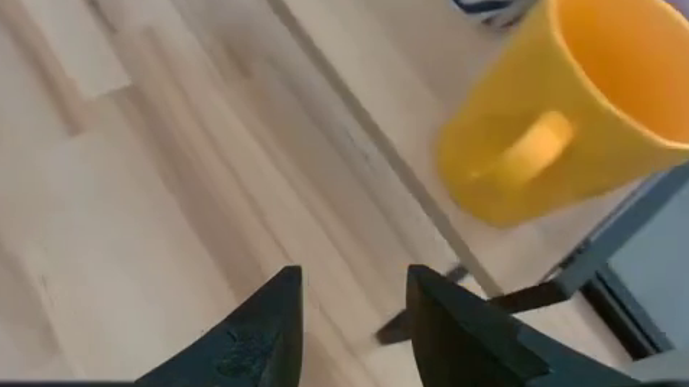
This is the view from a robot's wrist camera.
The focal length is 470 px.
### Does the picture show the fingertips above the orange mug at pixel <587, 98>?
No

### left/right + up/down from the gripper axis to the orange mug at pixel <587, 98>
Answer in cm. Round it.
Right by 9 centimetres, up by 3 centimetres

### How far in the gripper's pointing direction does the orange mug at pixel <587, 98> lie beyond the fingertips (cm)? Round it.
Approx. 7 centimetres

